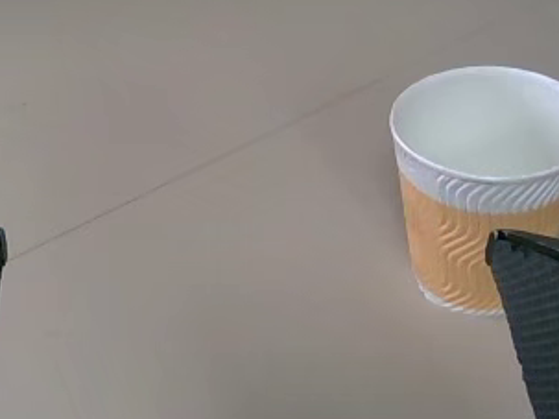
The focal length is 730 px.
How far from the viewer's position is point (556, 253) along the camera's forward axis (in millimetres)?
94

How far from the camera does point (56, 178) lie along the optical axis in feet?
1.347

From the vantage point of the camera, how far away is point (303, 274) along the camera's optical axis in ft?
1.101

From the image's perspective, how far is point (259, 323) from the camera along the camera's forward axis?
31.6 cm

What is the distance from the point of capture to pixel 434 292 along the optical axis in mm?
304

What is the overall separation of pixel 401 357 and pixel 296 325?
0.146 ft

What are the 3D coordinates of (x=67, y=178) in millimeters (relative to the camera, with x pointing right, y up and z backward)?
(-123, 18, -409)

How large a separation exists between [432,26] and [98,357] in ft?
0.980

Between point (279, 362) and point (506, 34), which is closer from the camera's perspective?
point (279, 362)

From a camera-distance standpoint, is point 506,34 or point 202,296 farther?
point 506,34

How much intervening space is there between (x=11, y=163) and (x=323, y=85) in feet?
0.639

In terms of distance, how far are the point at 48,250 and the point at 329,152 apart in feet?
0.515

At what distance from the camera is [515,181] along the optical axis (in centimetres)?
25.1

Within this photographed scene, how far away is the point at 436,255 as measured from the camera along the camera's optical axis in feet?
0.935

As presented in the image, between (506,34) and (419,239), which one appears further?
(506,34)

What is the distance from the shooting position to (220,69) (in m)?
0.475

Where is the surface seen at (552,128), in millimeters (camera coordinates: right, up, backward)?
(100, 30, -286)

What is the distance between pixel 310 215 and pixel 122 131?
142 mm

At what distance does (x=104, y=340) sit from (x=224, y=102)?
18.3cm

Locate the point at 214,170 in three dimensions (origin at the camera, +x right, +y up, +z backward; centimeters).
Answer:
(-3.6, 2.1, -39.8)

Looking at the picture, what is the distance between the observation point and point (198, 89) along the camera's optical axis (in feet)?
1.508
